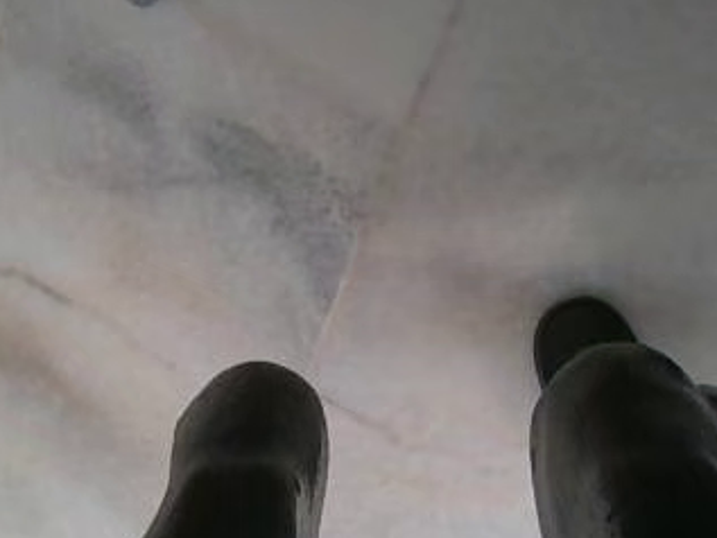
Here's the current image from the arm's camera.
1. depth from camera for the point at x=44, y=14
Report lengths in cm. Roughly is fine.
63
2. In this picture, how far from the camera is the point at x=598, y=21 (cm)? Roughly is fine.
59
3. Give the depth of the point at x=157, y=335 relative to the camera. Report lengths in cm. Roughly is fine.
63
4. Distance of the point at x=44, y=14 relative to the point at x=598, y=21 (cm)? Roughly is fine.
36
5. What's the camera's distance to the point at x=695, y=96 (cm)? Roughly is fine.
59
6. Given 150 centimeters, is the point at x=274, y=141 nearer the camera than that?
yes
